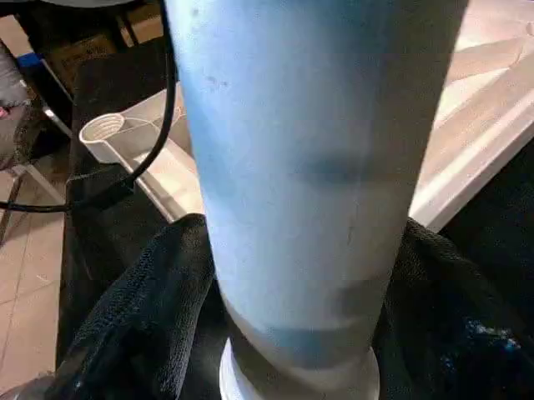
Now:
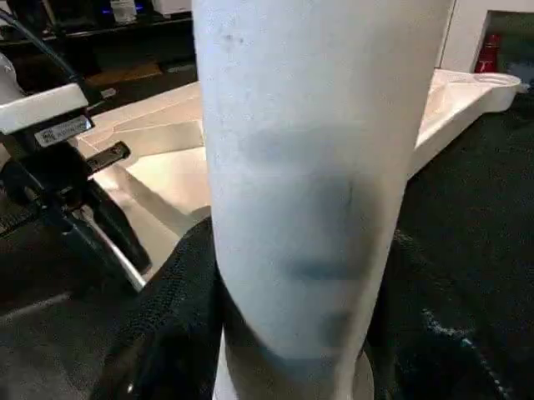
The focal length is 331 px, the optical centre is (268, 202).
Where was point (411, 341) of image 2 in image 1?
on the gripper
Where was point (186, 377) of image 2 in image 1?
on the gripper
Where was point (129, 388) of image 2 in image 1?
on the gripper
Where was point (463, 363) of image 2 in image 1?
on the gripper
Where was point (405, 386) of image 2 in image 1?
on the gripper
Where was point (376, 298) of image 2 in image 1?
on the gripper
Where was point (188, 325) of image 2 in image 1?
on the gripper
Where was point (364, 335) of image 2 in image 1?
on the gripper
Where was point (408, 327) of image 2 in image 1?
on the gripper
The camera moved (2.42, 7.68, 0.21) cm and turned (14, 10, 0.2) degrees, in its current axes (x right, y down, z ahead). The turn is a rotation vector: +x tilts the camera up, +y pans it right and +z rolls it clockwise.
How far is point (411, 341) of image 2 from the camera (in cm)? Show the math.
Match in image 1: it moves with the camera, so can't triangulate
Depth by eye ~ 6.7 cm
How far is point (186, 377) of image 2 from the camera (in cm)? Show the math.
Match in image 1: it moves with the camera, so can't triangulate
Depth by eye ~ 6.5 cm
